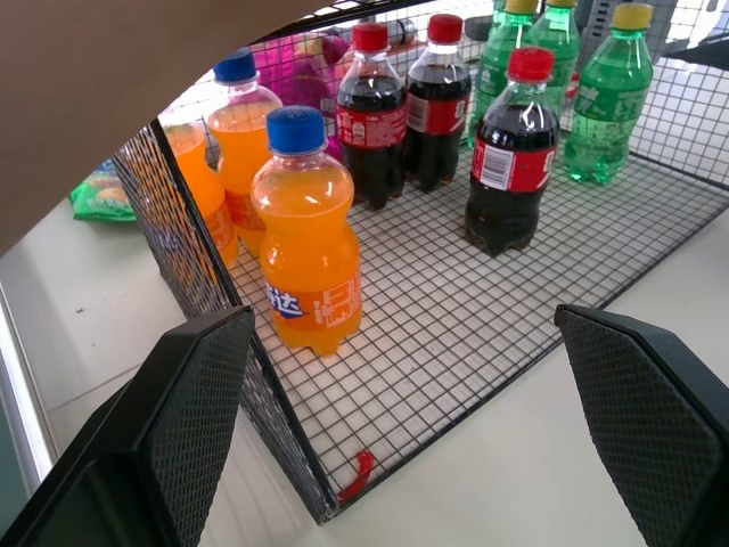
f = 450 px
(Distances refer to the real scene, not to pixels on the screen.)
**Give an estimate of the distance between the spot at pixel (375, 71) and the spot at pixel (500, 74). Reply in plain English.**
Around 0.155 m, point to point.

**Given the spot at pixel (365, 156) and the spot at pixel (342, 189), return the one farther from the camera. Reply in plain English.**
Looks like the spot at pixel (365, 156).

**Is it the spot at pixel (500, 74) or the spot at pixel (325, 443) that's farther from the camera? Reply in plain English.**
The spot at pixel (500, 74) is the more distant one.

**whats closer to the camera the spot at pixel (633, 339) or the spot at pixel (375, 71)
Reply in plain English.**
The spot at pixel (633, 339), it seems.

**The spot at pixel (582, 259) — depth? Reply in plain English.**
Roughly 0.373 m from the viewpoint.

